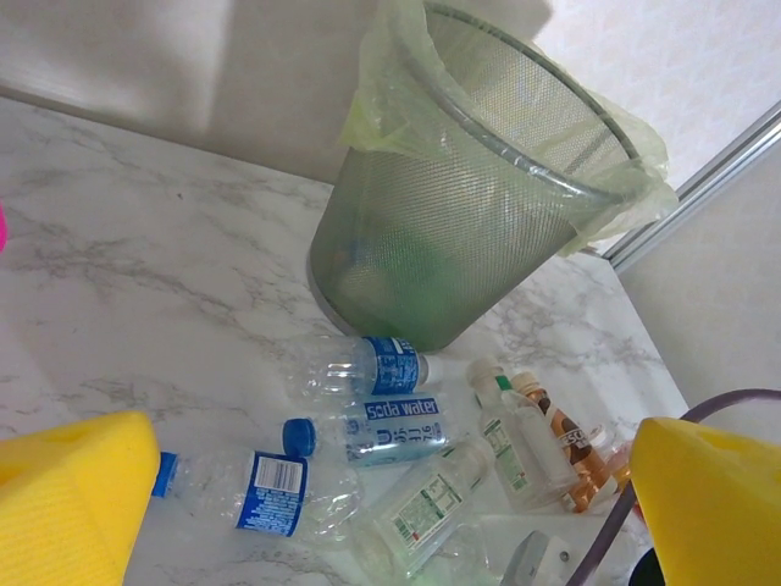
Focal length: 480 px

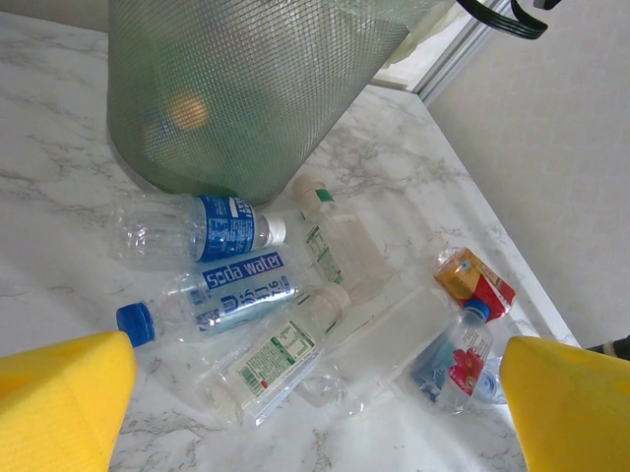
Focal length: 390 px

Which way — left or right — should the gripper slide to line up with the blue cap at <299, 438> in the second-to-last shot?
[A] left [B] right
[A]
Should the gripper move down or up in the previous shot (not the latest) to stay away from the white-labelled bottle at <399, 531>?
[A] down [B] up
[B]
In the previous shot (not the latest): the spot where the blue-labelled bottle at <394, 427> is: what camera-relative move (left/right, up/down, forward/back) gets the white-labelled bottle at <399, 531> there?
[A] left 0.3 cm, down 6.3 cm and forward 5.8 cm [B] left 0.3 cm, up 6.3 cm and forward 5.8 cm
[B]
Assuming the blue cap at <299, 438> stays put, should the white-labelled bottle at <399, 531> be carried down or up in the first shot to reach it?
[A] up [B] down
[A]
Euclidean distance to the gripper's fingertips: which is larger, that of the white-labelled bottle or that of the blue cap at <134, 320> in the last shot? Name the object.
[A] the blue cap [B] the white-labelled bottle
[B]
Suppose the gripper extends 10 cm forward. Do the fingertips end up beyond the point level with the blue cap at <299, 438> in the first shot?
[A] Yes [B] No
[B]
